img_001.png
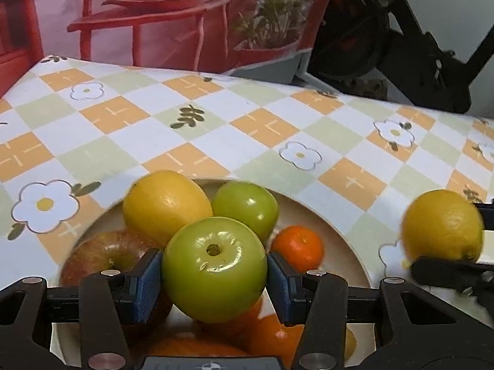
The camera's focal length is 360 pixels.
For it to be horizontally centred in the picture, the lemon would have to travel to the left.
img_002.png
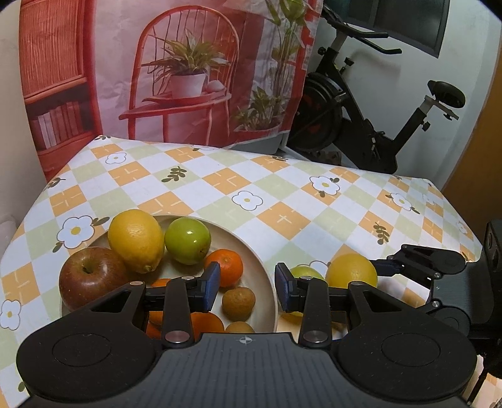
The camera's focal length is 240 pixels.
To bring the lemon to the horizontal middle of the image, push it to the right.
